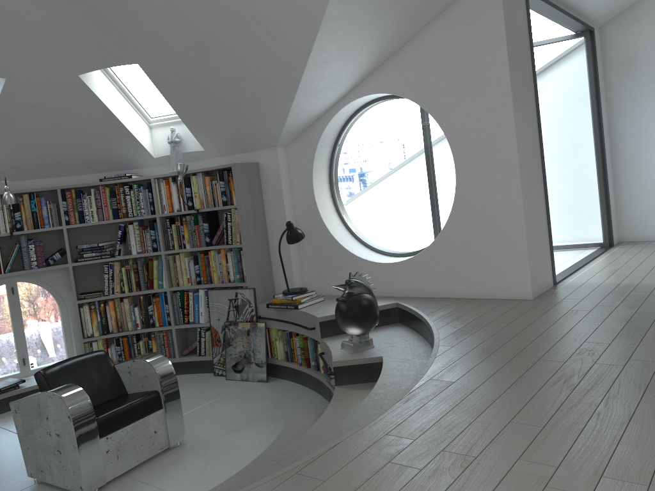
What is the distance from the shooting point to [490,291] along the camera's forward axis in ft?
14.5

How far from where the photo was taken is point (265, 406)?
464 cm

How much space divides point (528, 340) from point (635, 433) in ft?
4.08

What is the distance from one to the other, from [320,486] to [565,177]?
27.4 metres

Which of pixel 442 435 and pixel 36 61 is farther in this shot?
pixel 36 61

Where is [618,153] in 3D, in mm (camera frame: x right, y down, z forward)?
(3319, -854, 6473)

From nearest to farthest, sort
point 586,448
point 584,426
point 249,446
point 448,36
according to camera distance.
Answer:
1. point 586,448
2. point 584,426
3. point 249,446
4. point 448,36

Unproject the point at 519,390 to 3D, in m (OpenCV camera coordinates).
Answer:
(0.86, 0.72, 2.52)

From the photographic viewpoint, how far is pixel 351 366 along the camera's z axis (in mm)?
3875

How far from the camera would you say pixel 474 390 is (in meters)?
2.59

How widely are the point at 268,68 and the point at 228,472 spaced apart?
2875 millimetres

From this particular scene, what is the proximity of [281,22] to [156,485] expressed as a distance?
3.10 meters

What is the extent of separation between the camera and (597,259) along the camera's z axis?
5.61 meters

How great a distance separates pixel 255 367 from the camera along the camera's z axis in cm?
530

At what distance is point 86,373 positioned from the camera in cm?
405

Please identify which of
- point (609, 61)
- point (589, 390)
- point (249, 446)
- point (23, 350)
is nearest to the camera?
point (589, 390)

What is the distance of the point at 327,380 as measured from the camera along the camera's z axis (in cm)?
450

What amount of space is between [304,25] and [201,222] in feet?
8.23

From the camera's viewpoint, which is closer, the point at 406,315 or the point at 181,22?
the point at 181,22

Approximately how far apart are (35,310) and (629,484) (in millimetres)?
32019

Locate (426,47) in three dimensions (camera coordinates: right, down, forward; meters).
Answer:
(0.79, -1.44, 4.50)

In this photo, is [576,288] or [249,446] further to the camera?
[576,288]

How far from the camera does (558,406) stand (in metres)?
2.31
